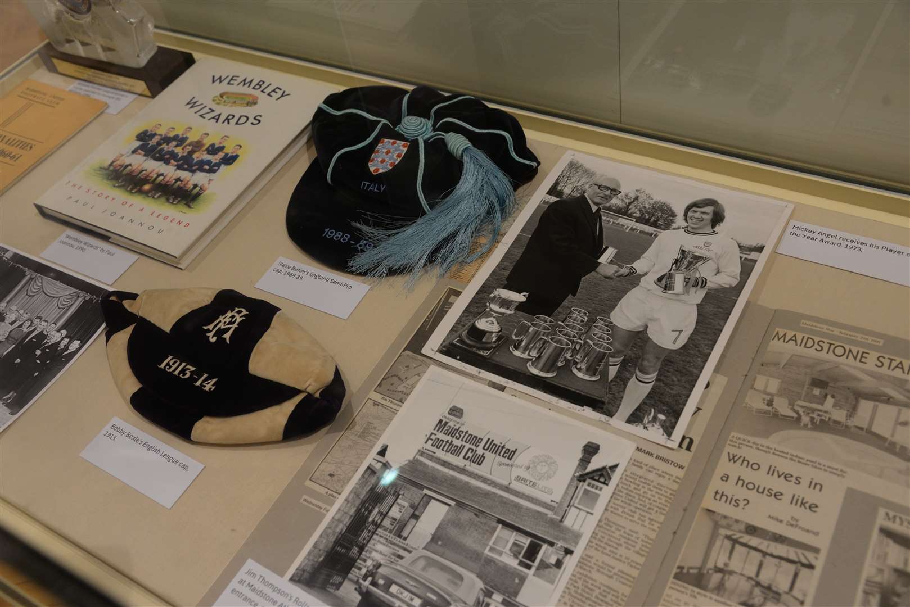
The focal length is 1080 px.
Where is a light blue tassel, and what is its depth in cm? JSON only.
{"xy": [443, 222], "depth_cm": 89.1}
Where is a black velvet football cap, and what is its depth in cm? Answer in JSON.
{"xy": [407, 179], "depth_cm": 90.6}
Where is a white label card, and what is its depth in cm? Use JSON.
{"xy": [142, 461], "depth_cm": 81.7}
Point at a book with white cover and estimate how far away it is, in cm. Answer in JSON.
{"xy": [188, 159], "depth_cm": 99.5}
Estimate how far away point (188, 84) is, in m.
1.075
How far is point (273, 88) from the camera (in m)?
1.040
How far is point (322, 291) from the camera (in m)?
0.891
